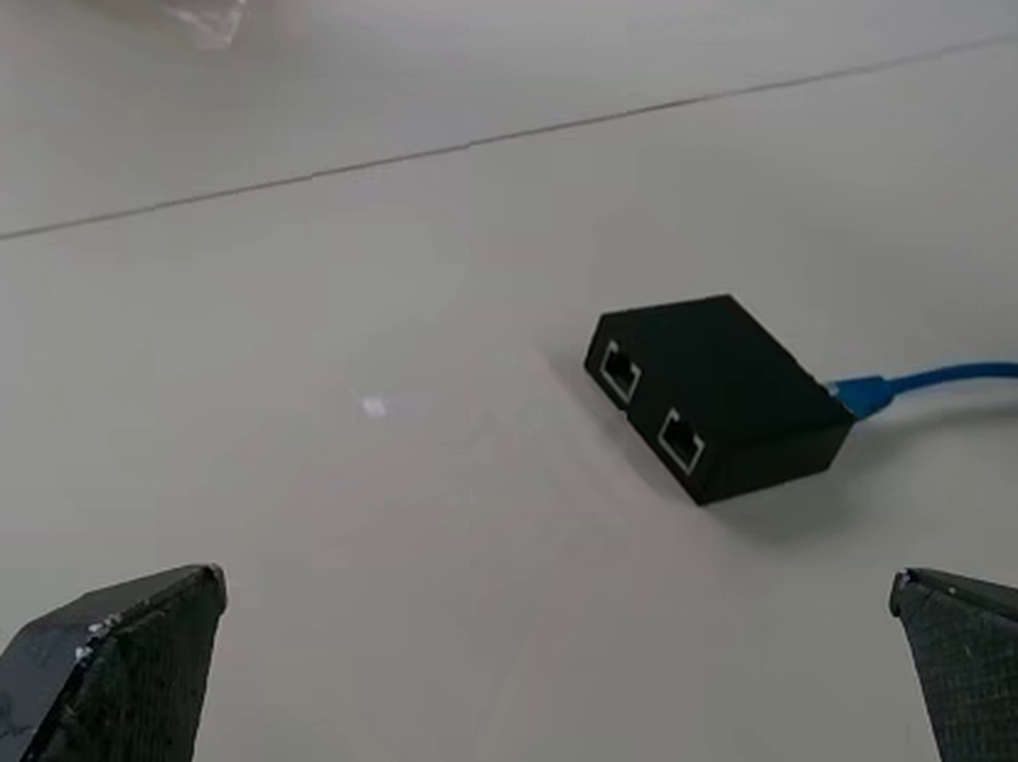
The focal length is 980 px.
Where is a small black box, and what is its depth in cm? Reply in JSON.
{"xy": [706, 387], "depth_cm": 23.7}
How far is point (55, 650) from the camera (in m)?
0.072
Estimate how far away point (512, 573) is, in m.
0.212
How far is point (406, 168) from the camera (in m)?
0.329
